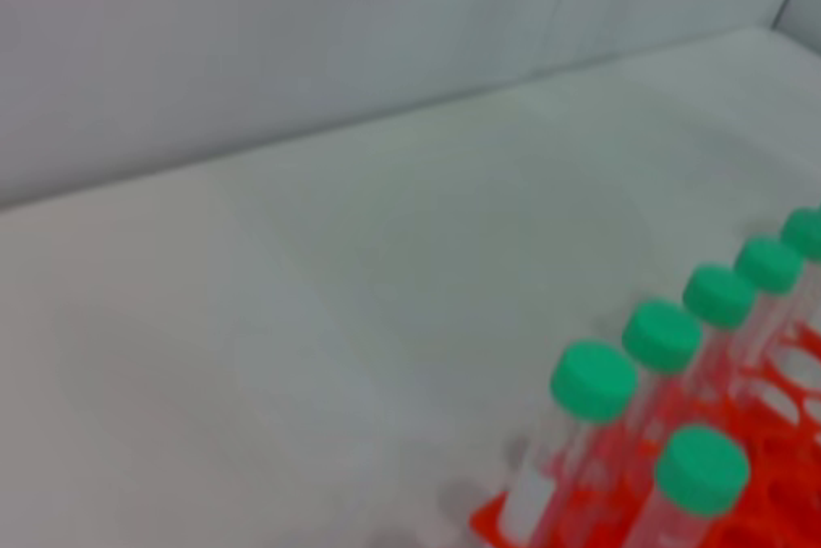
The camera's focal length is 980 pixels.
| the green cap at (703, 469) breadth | 2.0cm |
